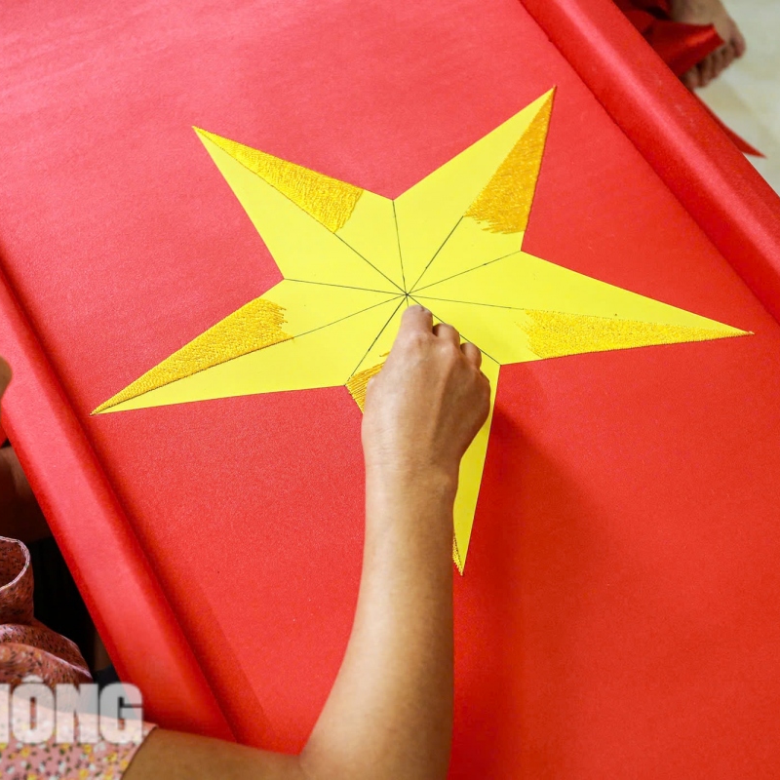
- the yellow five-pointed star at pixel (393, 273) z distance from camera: 799 mm
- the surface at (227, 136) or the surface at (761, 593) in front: The surface at (761, 593)
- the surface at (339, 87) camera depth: 876 mm
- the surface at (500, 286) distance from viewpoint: 795 mm
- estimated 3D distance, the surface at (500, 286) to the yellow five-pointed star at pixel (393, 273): 73 mm
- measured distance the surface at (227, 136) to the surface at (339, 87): 94 mm
